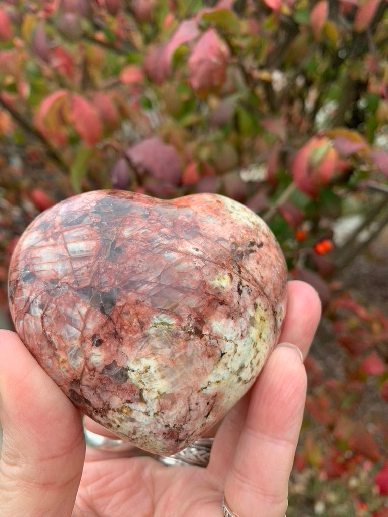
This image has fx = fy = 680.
- What margin of depth does the silver ring at pixel (190, 454) have over pixel (112, 420) in millimeters? Roughly is fine. Answer in a sentence.
- I'd say 55 mm.
- How far does the polished stone heart at pixel (150, 308) lie from the point of view of this shot in millimeters? Roughly is fine. Answer in a sentence.
- The camera is 183 mm from the polished stone heart at pixel (150, 308).
- Give the depth of pixel (280, 365) relative to the camera. (in millimeters) Roughly is fine. Tell me briefly.
- Somewhere near 196 mm.
- Pixel (290, 437) is how far from the camera in millimeters? Roughly is fine. Answer in a sentence.
- That's 199 mm.
- From the camera, how far is pixel (183, 257) in millimeters? Roughly is fine. Answer in a sentence.
- I'd estimate 188 mm.
- how far the polished stone heart at pixel (150, 308) from the silver ring at pixel (190, 454)
(in millimeters) Roughly is fine. Answer in a sentence.
- The distance is about 81 mm.
